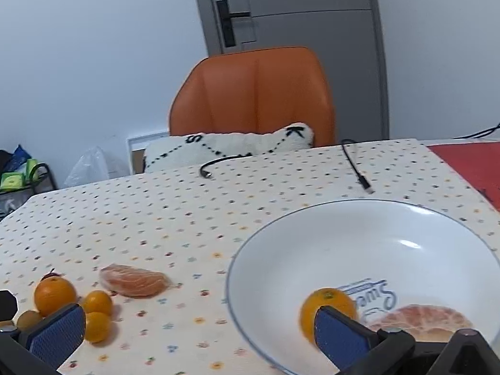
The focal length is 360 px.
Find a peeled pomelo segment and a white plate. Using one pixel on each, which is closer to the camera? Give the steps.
Peeled pomelo segment: pixel (125, 280), depth: about 30.7 cm
White plate: pixel (393, 254), depth: about 27.1 cm
Compare the depths: 27.1 < 30.7
Answer: white plate
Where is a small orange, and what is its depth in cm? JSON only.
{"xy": [98, 300], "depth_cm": 28.7}
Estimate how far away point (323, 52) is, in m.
1.516
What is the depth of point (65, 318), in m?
0.111
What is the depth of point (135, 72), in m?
1.650
